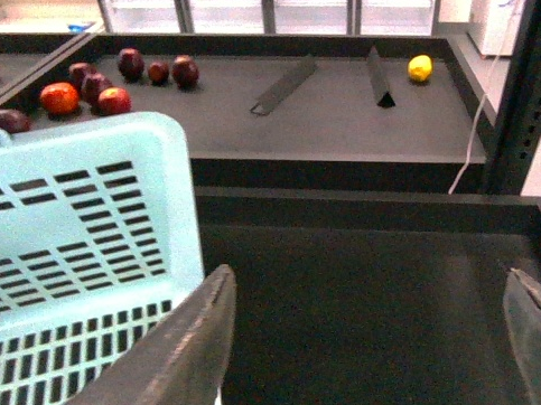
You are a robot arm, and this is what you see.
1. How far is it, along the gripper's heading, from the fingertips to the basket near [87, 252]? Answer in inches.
about 8.8 in
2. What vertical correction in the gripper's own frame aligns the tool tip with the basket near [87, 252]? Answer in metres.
down: 0.170 m
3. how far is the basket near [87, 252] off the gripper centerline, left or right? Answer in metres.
left: 0.218 m
